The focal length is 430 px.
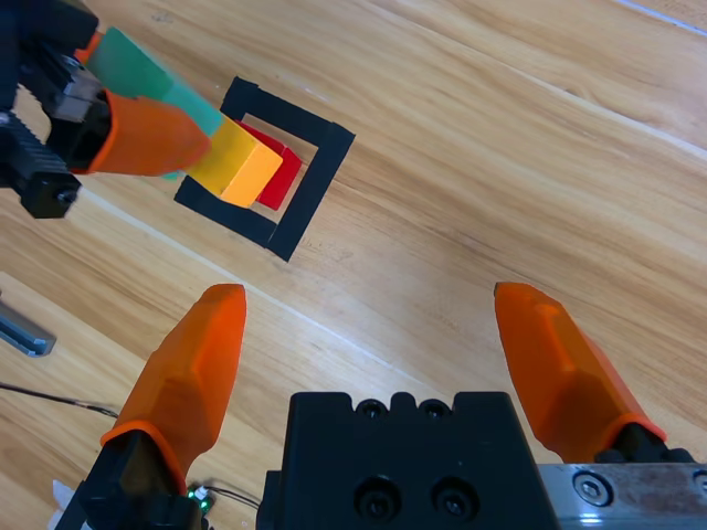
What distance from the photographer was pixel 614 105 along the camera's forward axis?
28.0cm

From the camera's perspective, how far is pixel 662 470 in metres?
0.07

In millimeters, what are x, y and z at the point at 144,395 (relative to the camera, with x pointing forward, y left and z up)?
(90, 44, -26)

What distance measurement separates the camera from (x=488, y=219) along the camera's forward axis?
0.29m

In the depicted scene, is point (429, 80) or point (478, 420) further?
point (429, 80)

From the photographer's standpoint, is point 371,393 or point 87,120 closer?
point 87,120

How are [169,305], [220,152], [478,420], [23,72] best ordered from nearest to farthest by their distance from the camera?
[478,420]
[23,72]
[220,152]
[169,305]

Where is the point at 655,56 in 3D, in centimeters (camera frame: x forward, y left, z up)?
(27.6, -19.5, 14.0)

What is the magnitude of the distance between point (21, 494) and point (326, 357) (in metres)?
0.27

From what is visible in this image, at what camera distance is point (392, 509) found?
0.07 meters

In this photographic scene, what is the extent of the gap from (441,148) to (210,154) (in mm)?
153

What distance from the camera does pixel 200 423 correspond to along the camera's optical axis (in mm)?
101

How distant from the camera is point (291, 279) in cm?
31.1

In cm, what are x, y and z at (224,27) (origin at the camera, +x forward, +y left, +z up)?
(32.1, 9.6, 18.5)

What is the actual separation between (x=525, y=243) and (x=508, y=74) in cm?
11.5

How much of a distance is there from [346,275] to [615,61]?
227 mm

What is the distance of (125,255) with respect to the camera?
331 millimetres

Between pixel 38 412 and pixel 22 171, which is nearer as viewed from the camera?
pixel 22 171

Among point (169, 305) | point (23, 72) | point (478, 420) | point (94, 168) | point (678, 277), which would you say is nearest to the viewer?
point (478, 420)

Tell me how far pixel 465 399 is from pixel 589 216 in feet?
0.81

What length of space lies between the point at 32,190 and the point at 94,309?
24.4 centimetres

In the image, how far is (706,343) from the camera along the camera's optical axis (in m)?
0.27

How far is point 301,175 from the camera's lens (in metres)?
0.31
